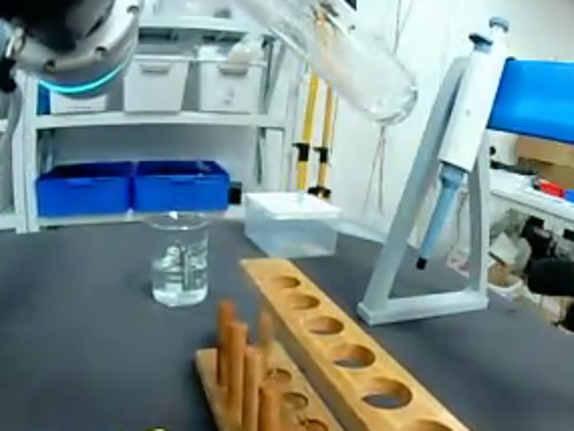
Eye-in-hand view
State how much farther from the camera the spot at (59, 262) is than the spot at (119, 317). A rough figure will do. Spell it out. Answer: One hundred thirty-three millimetres
does the spot at (115, 192) sit further than 3000 millimetres away from the lens
True or false? Answer: False
Is the spot at (119, 141) further away from the camera than the spot at (41, 148)? True or false? Answer: True
Does the gap between the lens and the spot at (33, 258) exceed 400 millimetres? True or false? Answer: True
Checking: how far is the spot at (119, 1) from my camera right now? A rough figure will do. Spell it out. Answer: Two hundred thirty-five millimetres
